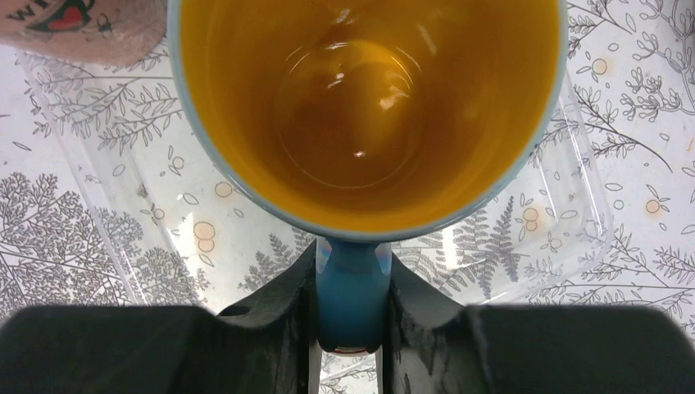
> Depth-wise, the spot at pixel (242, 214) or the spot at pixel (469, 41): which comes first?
the spot at pixel (469, 41)
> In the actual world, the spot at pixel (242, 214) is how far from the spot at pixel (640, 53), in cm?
24.5 cm
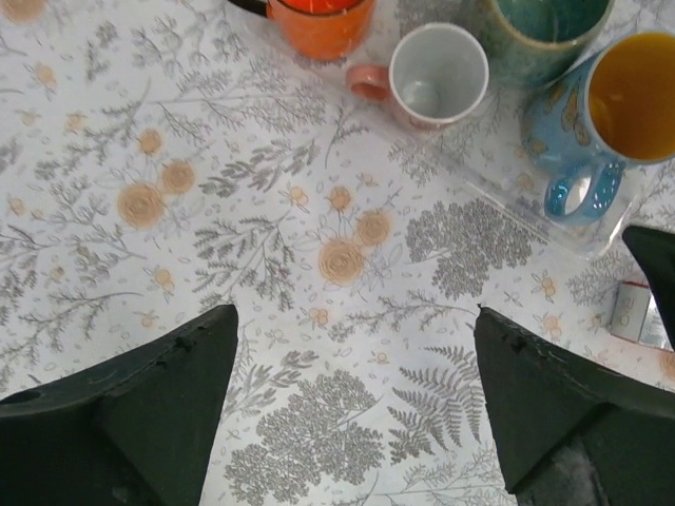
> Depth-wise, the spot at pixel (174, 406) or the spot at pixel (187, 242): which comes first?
the spot at pixel (174, 406)
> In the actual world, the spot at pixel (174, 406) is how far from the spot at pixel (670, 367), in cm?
46.4 cm
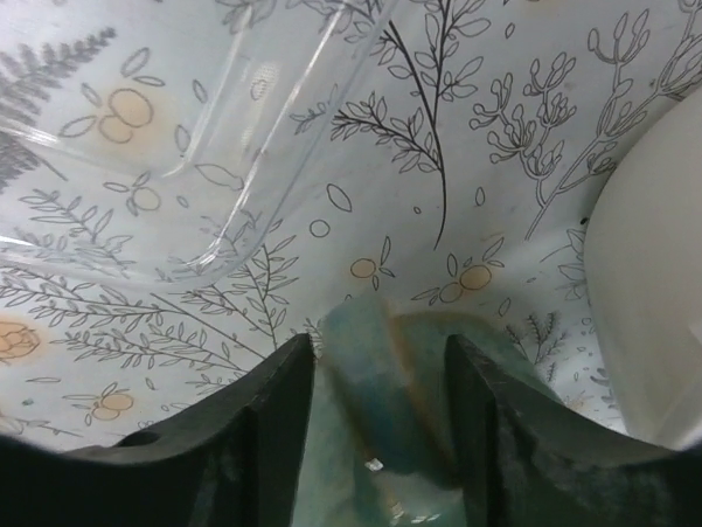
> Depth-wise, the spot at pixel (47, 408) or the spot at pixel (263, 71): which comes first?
the spot at pixel (263, 71)
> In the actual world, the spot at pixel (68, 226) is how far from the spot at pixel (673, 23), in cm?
16.0 cm
